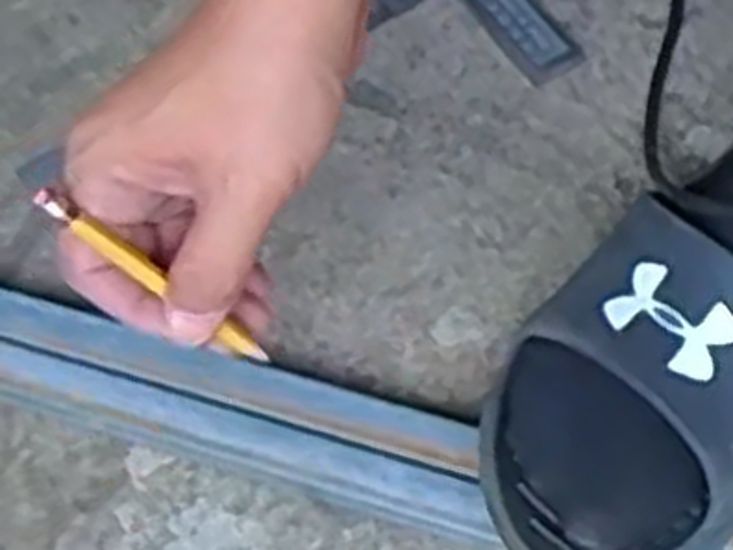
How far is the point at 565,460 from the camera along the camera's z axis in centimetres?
49.2

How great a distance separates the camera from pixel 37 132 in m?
0.65

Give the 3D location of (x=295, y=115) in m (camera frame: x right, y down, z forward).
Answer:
(-0.022, -0.051, 0.439)

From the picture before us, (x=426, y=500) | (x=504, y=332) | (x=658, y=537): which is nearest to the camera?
(x=658, y=537)

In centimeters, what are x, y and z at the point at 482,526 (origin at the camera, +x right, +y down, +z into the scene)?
(4.5, 9.8, 51.9)

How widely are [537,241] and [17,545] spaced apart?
0.825 ft

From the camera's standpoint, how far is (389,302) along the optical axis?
0.59 meters

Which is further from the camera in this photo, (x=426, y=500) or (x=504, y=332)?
(x=504, y=332)

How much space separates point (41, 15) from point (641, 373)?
1.206 ft

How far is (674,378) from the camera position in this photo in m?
0.48

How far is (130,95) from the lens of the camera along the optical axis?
0.45 meters

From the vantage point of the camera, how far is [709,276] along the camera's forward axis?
1.620 feet

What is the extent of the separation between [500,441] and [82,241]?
170mm

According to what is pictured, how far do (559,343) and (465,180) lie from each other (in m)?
0.13

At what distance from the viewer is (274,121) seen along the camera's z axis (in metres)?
0.44

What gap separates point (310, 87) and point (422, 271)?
175 millimetres

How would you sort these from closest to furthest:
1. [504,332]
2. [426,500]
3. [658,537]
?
1. [658,537]
2. [426,500]
3. [504,332]

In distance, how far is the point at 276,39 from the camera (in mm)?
431

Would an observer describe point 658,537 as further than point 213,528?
No

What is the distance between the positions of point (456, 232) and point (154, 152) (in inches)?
7.80

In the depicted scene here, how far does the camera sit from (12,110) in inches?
26.13

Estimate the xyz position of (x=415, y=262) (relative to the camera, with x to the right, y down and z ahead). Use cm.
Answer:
(2.2, -0.6, 60.1)
